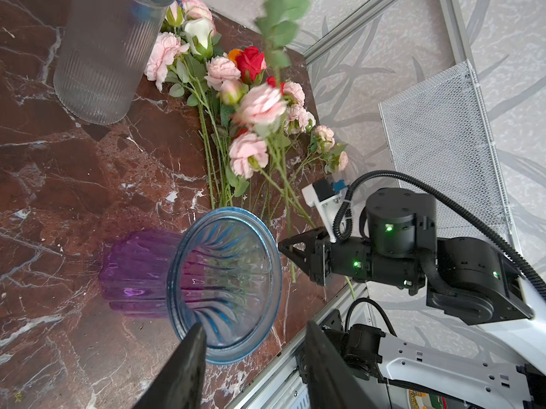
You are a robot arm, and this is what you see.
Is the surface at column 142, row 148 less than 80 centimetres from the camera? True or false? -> True.
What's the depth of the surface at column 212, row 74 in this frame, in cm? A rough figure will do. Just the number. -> 39
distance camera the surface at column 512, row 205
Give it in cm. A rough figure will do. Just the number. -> 58
